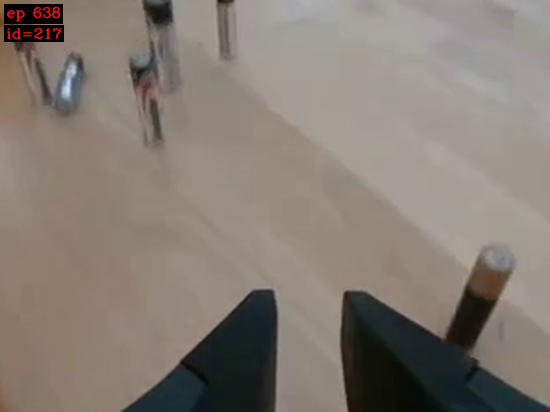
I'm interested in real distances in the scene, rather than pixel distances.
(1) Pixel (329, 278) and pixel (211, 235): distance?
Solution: 50 mm
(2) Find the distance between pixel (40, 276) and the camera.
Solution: 217 mm
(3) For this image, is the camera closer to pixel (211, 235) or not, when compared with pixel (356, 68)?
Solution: yes
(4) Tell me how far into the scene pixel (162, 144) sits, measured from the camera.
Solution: 275 mm
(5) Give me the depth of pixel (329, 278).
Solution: 218 mm
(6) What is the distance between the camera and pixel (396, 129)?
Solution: 285 mm
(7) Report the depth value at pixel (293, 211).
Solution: 243 mm
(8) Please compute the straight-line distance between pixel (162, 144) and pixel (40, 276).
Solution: 88 mm
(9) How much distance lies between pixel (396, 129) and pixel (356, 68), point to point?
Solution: 59 mm
